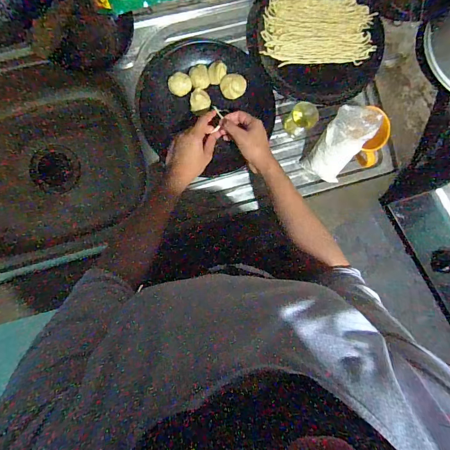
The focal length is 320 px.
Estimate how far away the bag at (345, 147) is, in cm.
59.6
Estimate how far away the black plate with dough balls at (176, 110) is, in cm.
61.2
